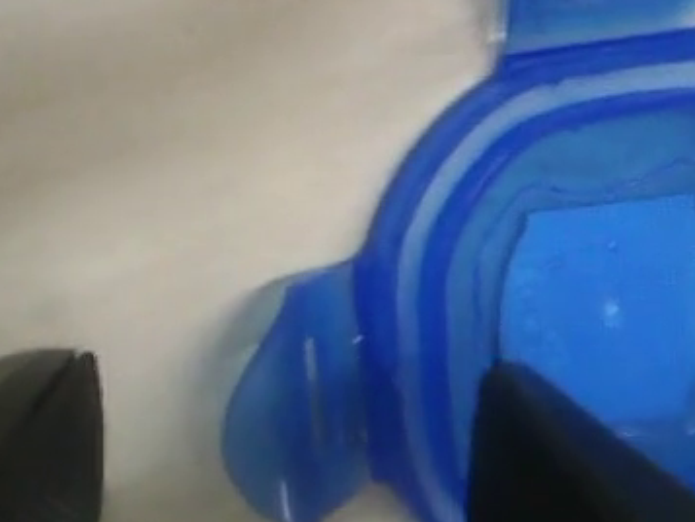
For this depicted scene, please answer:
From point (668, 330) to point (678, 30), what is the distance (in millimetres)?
46

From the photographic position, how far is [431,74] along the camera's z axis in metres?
0.131

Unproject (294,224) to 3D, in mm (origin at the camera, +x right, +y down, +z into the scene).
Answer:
(-7, -5, 128)

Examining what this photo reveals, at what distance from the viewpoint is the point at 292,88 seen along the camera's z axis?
0.406 feet

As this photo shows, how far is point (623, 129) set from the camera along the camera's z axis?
0.143 metres

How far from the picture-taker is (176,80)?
118 millimetres

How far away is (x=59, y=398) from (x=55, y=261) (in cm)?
1.9

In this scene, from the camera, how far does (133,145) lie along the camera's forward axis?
0.385 ft

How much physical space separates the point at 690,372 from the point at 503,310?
38 mm

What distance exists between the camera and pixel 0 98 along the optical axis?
0.110 m

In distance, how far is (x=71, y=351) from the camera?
0.389 ft

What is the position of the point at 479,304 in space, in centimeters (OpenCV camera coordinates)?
(1.9, 0.6, 14.0)

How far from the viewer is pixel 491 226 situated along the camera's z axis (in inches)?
5.40

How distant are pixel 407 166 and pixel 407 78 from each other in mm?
12

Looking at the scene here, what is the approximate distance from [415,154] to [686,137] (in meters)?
0.045

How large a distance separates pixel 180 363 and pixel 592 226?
2.53 inches

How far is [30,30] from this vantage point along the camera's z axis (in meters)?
0.110

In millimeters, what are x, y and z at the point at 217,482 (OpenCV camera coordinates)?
(-18, 30, 132)
